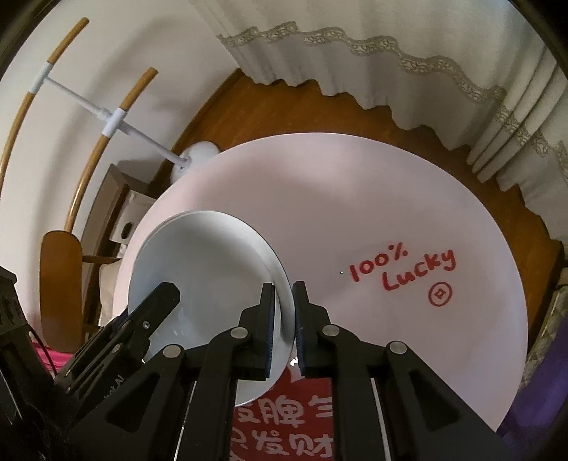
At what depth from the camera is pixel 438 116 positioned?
61.0cm

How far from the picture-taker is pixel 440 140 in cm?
72.0

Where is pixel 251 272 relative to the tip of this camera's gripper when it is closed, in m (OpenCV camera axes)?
(-0.020, -0.011, 0.015)

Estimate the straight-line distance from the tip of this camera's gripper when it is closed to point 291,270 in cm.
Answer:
5.7

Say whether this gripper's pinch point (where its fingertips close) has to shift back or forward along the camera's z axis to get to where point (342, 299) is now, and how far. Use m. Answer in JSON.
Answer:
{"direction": "forward", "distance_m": 0.038}

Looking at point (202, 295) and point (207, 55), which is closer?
point (202, 295)

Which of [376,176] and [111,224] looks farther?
[111,224]

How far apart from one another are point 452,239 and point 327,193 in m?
0.12

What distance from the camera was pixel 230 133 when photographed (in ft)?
3.76

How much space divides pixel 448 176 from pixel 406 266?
92 millimetres

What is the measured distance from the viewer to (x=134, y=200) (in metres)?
0.90

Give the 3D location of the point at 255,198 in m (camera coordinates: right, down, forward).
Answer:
(-0.024, -0.035, 0.209)

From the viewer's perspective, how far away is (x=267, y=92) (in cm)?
110.9

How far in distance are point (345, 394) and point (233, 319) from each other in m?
0.12

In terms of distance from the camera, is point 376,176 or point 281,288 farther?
point 376,176

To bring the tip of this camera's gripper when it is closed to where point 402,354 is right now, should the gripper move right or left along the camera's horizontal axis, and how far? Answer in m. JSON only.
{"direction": "right", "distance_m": 0.043}

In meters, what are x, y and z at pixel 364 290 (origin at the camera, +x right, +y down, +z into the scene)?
(0.067, 0.044, 0.162)

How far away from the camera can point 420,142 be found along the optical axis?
761mm

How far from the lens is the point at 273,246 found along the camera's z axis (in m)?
0.20

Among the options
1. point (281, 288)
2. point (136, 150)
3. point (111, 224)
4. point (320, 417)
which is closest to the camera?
point (281, 288)

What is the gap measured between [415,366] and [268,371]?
0.172ft

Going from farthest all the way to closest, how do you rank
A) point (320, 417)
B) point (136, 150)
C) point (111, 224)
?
point (136, 150) → point (111, 224) → point (320, 417)

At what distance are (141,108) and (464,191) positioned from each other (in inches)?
56.32

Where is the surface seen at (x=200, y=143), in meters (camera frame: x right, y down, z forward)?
(-0.468, -0.538, 1.161)

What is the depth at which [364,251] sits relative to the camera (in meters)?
0.17

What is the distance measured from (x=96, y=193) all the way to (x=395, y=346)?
1477 millimetres

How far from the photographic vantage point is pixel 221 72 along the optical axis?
1.17 metres
